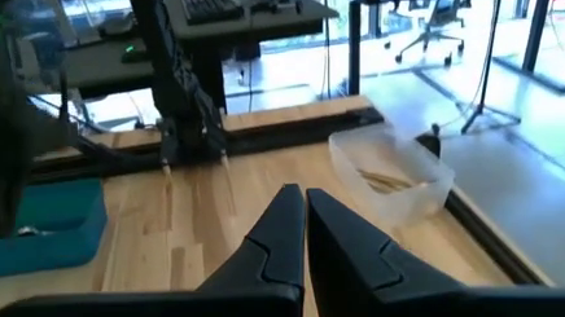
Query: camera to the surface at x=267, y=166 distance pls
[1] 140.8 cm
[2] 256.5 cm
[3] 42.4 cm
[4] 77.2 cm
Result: 4
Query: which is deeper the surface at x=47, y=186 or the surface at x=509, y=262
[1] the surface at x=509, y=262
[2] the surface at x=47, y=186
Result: 2
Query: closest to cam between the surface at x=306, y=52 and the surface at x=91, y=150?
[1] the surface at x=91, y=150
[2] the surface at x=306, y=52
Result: 1
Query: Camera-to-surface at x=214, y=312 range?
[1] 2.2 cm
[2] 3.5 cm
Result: 2
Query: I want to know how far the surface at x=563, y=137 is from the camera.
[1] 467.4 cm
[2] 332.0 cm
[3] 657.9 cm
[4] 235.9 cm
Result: 4
